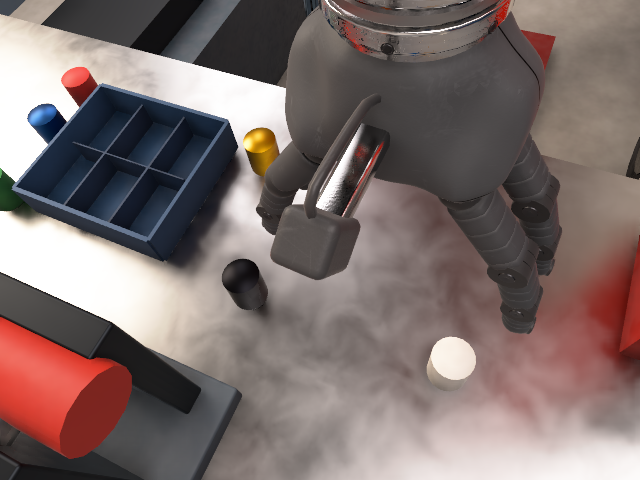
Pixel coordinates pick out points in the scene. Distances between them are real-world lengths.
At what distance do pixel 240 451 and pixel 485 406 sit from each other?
264 mm

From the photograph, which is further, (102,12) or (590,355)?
(102,12)

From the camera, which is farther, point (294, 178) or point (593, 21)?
point (593, 21)

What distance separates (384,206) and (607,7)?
6.682ft

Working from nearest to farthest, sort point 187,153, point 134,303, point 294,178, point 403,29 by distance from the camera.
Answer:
point 403,29 → point 294,178 → point 134,303 → point 187,153

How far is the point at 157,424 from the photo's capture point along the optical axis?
1.709ft

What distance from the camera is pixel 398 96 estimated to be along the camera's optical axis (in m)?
0.152

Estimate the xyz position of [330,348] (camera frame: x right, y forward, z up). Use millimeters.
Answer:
(12, 573, -125)

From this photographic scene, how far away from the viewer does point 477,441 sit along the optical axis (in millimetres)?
511

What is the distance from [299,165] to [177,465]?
0.405m

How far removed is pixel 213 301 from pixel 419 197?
11.74 inches

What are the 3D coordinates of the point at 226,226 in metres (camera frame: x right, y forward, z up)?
(-0.125, 0.667, 0.018)

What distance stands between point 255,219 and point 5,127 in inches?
18.25

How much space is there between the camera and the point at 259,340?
58.6 cm

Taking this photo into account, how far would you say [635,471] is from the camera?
48.5 cm

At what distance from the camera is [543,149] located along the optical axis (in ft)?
5.804

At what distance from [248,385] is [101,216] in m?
0.324

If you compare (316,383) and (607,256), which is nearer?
(316,383)

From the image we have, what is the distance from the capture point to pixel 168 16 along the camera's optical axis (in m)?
1.512

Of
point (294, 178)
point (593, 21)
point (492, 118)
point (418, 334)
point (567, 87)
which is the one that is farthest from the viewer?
point (593, 21)

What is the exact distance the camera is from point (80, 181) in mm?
726

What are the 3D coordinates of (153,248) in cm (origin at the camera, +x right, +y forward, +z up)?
(-20.7, 62.0, -1.1)

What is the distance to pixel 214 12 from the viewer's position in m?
1.604
